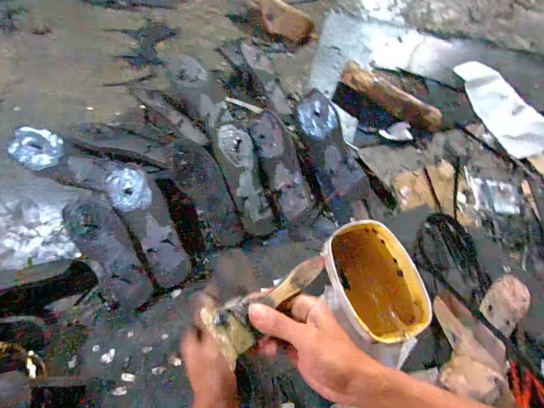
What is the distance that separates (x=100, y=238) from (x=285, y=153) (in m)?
0.41

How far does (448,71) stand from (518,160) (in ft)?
0.93

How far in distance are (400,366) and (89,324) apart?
56.3cm

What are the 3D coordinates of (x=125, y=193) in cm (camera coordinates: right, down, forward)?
(-29.0, -2.0, 56.1)

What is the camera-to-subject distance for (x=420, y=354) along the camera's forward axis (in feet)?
1.59

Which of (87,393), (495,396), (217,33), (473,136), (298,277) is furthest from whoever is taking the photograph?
(217,33)

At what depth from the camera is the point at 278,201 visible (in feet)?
1.98

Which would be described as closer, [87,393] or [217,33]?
[87,393]

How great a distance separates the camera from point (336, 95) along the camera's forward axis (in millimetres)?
721

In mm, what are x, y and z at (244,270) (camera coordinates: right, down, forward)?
(-56, 134, 568)

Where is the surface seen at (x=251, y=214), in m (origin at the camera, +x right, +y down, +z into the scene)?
(-0.042, 0.021, 0.585)

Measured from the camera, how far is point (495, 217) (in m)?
0.61

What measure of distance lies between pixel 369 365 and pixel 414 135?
1.883 feet

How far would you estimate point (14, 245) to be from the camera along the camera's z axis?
57.3cm

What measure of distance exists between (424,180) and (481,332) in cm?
30.9

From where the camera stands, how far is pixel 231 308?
0.27 m

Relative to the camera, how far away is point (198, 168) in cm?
58.2

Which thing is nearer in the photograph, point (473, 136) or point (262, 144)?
point (262, 144)

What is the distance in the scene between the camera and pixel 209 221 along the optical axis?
577mm

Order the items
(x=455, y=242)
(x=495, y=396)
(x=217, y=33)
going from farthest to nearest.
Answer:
(x=217, y=33) → (x=455, y=242) → (x=495, y=396)

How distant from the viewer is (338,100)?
72.0cm

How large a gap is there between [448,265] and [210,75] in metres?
0.68

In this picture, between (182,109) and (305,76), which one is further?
(305,76)
